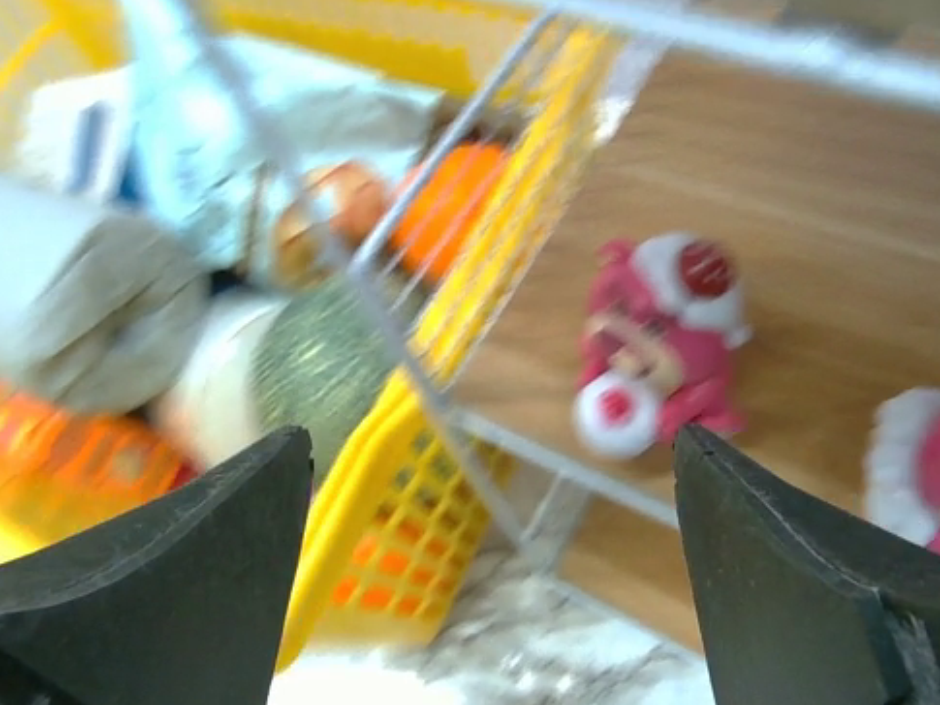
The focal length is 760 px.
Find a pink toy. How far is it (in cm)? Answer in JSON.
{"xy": [663, 328], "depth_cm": 17.2}
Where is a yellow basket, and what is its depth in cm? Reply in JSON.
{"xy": [4, 10], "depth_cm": 49.3}
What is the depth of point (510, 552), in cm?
45.6
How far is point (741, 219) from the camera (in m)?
0.24
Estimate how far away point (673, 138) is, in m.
0.26
